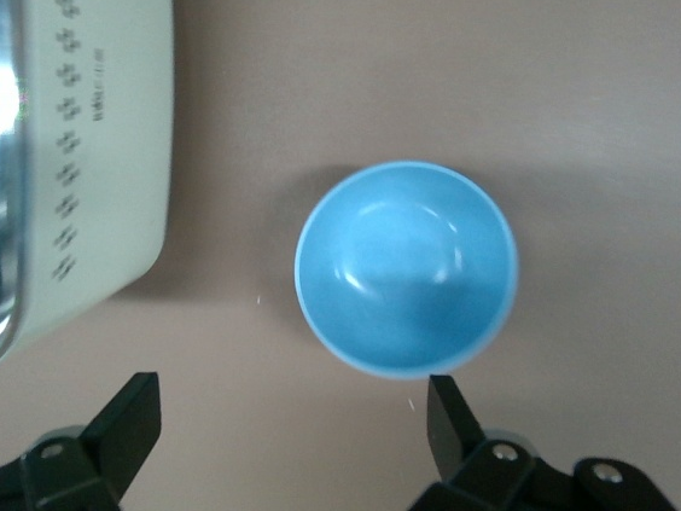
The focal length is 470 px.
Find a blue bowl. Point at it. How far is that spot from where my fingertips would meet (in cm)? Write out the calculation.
Where the fingertips would meet: pixel (293, 403), depth ≈ 16.4 cm
Blue bowl: pixel (406, 260), depth ≈ 32.7 cm
Forward = object depth - fingertip depth = 32.7 - 16.4 = 16.3 cm
Right of the fingertips ≈ 6.9 cm
Down from the fingertips ≈ -3.9 cm
Straight-line distance = √(forward² + right² + down²) = √(16.3² + 6.9² + (-3.9)²) = 18.1 cm
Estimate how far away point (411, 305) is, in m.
0.33
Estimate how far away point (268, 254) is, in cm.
34.2
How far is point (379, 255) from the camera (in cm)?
32.7
